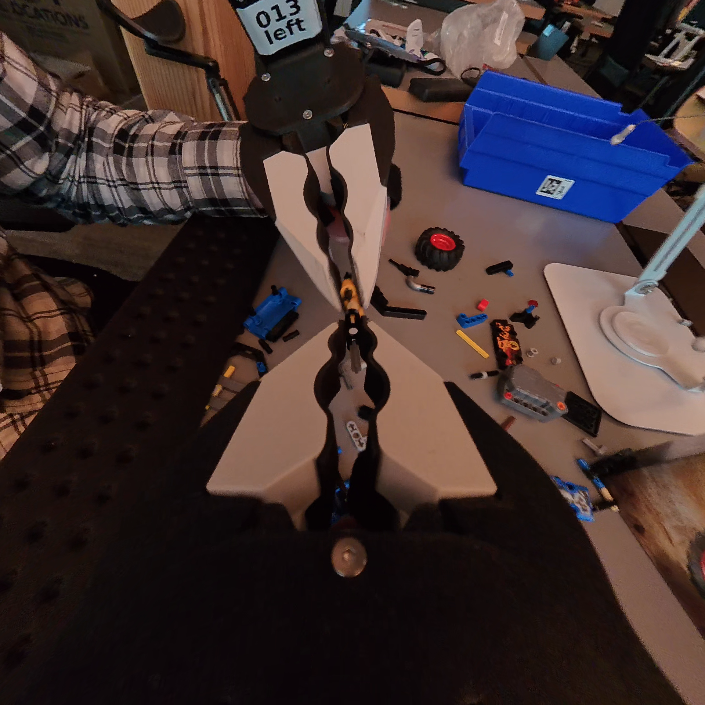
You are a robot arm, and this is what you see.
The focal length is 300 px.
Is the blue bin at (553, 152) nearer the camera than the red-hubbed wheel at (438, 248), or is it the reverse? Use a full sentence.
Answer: Measured from the camera, the closer of the blue bin at (553, 152) and the red-hubbed wheel at (438, 248) is the red-hubbed wheel.
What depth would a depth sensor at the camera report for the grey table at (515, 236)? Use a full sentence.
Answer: The camera sees the grey table at (515, 236) at a depth of 425 millimeters.
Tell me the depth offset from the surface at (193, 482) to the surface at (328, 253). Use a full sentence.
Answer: Depth-wise, the surface at (328, 253) exceeds the surface at (193, 482) by 97 millimeters.
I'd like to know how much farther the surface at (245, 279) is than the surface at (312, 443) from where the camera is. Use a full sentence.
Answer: The front-to-back separation from the surface at (312, 443) back to the surface at (245, 279) is 204 millimeters.
